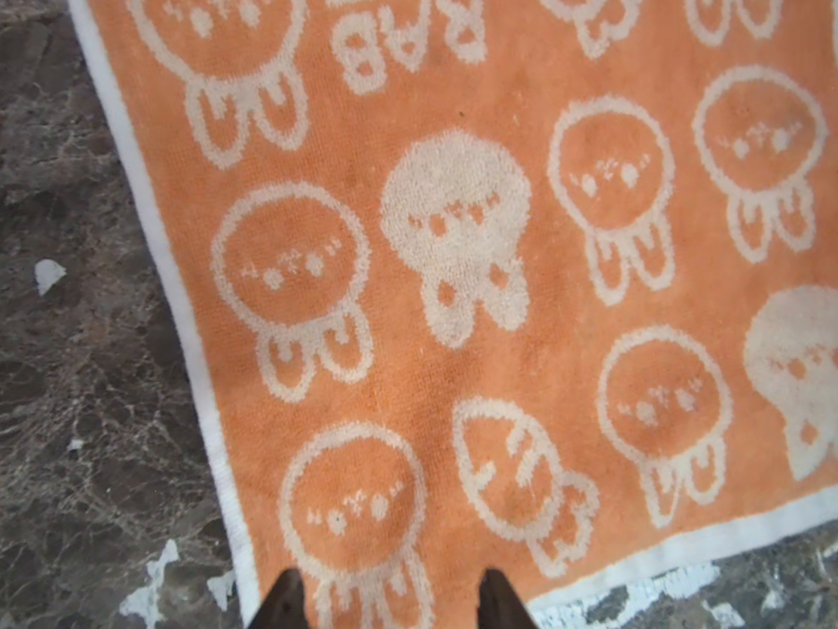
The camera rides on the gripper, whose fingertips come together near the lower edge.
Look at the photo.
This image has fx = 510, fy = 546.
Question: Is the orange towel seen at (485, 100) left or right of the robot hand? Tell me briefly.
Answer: Right!

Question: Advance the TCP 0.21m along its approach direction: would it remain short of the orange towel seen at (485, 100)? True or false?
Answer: false

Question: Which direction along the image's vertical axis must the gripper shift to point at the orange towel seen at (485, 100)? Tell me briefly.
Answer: Up, in its own frame.

